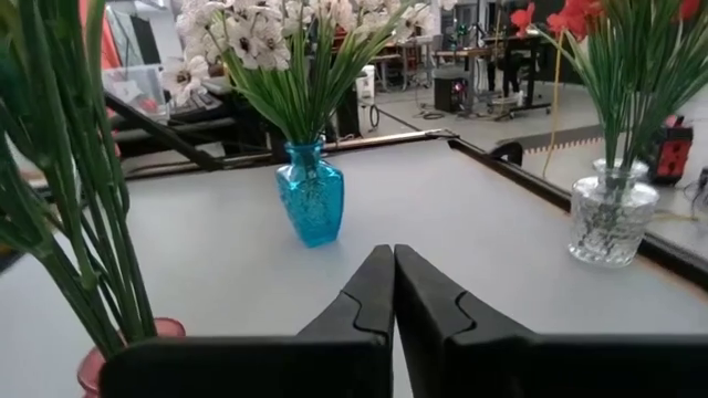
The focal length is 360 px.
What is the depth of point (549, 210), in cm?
48.1
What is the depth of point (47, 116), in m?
0.116
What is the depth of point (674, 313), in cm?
29.3
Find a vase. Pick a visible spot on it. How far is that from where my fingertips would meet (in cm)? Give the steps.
Where the fingertips would meet: at (393, 262), depth ≈ 10.9 cm
Vase: at (613, 202), depth ≈ 34.6 cm
Ahead = object depth - fingertip depth = 34.6 - 10.9 = 23.7 cm
Right of the fingertips ≈ 23.9 cm
Down from the fingertips ≈ -1.8 cm
Straight-line distance = sqrt(ahead^2 + right^2 + down^2) = sqrt(23.7^2 + 23.9^2 + (-1.8)^2) = 33.7 cm
